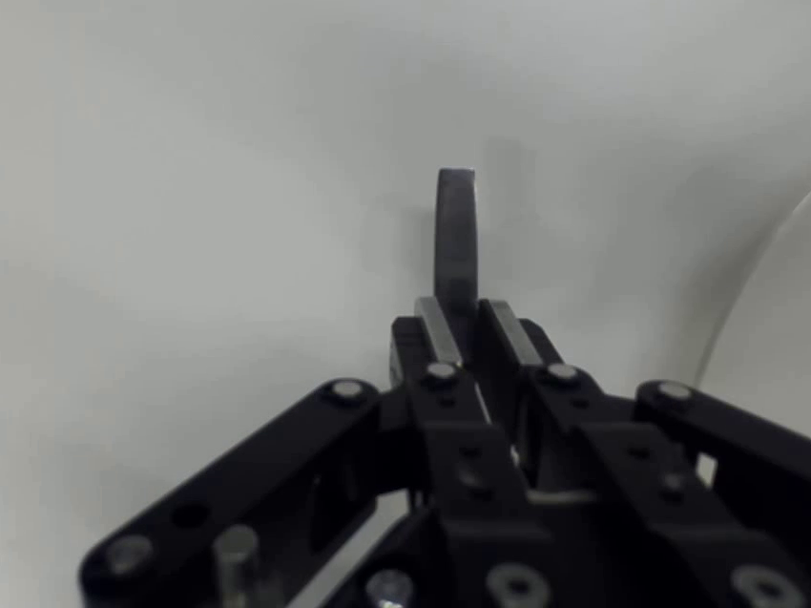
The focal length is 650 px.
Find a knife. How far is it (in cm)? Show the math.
Pixel: (456, 227)
Edge pixels: (455, 169), (455, 324)
Size in the image = 324 - 169 = 155 px
Real size ≈ 4.2 cm
Distance = focal length * real size / size in the image = 650 * 4.2 / 155 = 17.6 cm
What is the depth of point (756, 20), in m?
0.18
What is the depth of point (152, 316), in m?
0.20
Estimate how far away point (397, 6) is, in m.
0.19
